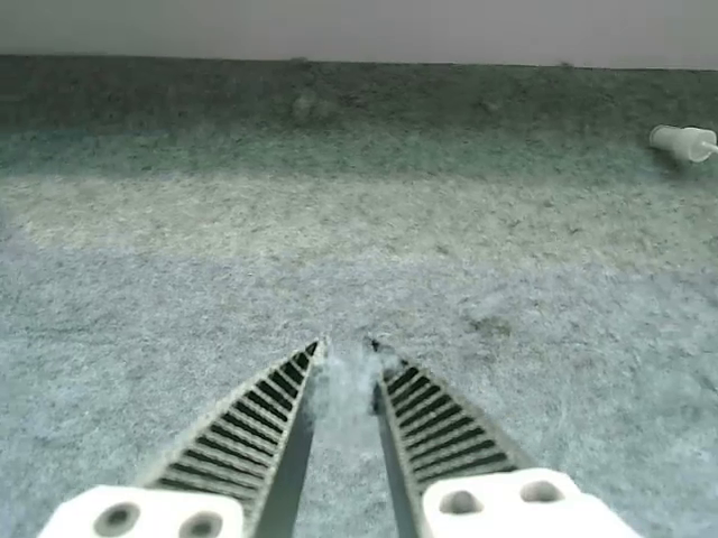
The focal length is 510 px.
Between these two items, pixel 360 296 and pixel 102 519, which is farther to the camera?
pixel 360 296

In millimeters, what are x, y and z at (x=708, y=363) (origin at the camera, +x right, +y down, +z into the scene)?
(192, 52, 278)

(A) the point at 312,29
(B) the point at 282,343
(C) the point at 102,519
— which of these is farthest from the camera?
(A) the point at 312,29

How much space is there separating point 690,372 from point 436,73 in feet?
1.033

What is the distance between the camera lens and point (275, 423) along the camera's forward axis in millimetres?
101

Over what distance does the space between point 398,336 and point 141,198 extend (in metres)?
0.198

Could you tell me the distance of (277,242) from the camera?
322 millimetres

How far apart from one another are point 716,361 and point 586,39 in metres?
0.310

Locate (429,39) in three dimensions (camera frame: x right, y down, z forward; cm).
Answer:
(6.2, -20.3, 44.8)

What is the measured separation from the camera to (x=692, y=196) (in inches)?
14.40

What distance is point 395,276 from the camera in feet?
1.010

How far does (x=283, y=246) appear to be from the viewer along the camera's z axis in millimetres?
320

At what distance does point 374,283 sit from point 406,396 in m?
0.194

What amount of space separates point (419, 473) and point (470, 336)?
20.2cm

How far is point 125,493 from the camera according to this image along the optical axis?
75 millimetres

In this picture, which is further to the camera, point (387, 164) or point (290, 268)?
point (387, 164)

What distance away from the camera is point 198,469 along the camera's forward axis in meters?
0.086

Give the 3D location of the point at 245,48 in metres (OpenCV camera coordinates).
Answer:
(-0.101, -0.196, 0.449)

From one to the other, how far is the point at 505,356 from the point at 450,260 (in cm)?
7.2

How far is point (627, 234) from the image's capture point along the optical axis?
33.9 centimetres

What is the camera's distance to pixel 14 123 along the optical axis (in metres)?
0.387

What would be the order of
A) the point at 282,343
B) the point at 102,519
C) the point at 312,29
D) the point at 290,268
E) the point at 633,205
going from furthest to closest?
the point at 312,29
the point at 633,205
the point at 290,268
the point at 282,343
the point at 102,519

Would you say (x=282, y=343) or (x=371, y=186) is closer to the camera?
(x=282, y=343)
